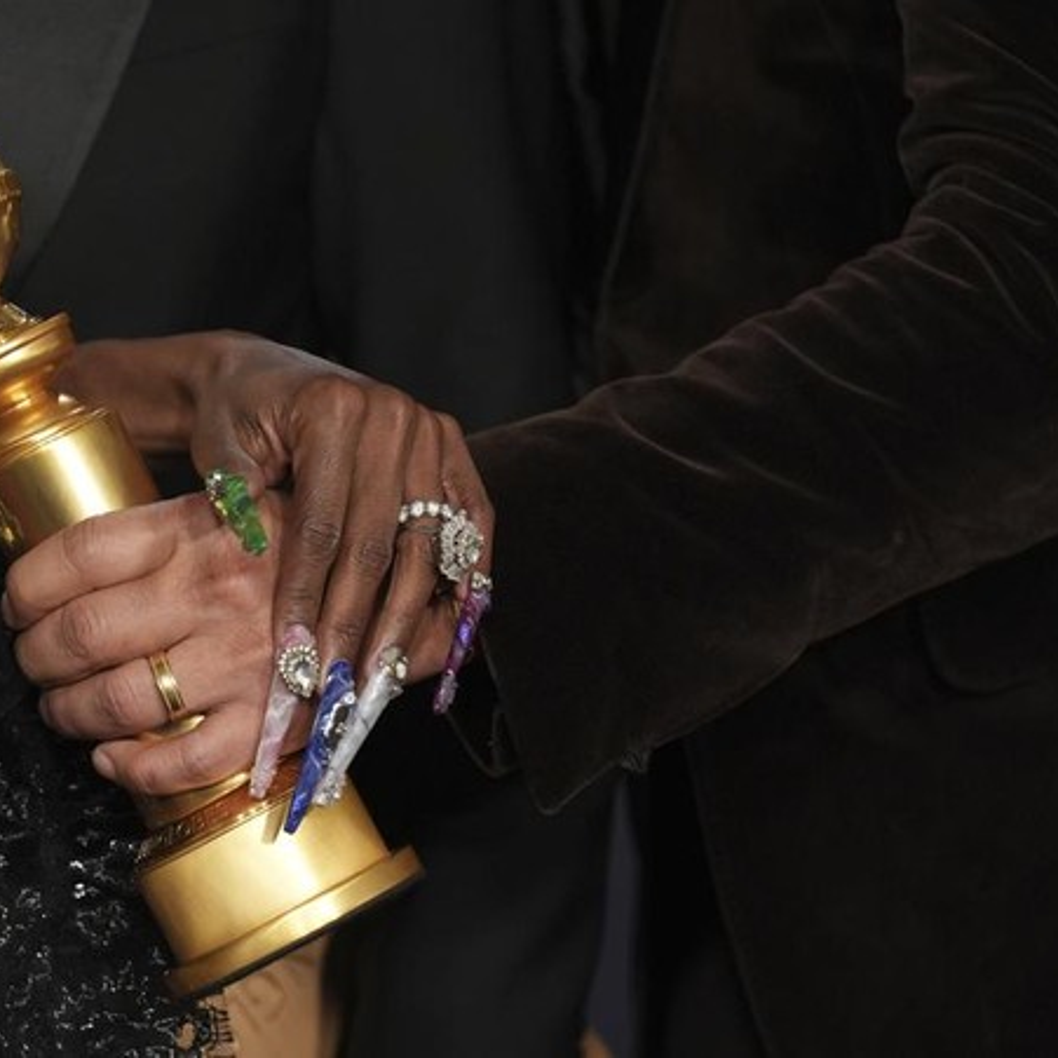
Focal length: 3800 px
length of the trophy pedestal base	3.4 inches.
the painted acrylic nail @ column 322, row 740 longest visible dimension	2.2 inches.
